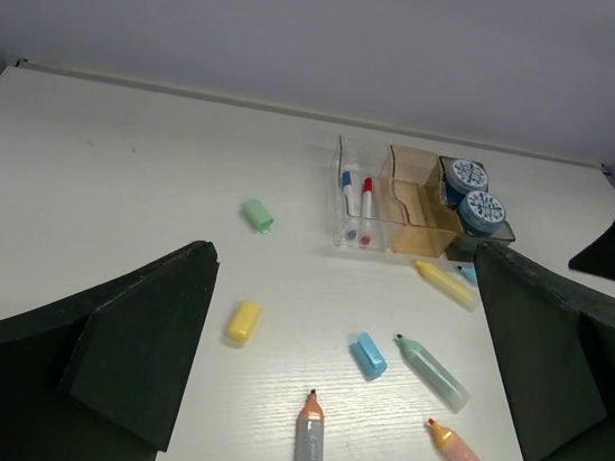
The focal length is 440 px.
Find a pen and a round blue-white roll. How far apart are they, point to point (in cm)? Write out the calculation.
Pen: at (309, 424), depth ≈ 40.5 cm
Round blue-white roll: at (482, 212), depth ≈ 60.7 cm
Difference across the image ≈ 28.9 cm
Depth difference = 60.7 - 40.5 = 20.2 cm
Straight-line distance = √(difference across the image² + depth difference²) = √(28.9² + 20.2²) = 35.3 cm
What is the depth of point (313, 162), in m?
0.67
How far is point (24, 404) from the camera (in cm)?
6.7
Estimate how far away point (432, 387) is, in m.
0.48
